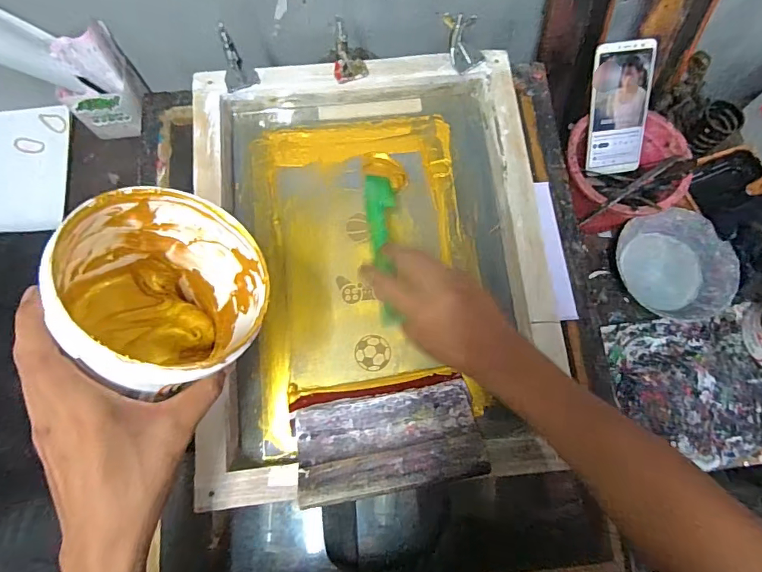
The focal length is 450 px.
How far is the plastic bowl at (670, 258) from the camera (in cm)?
62.8
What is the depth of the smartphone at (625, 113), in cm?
57.5
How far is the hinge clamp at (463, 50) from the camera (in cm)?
50.5
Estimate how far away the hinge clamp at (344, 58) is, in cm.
50.1
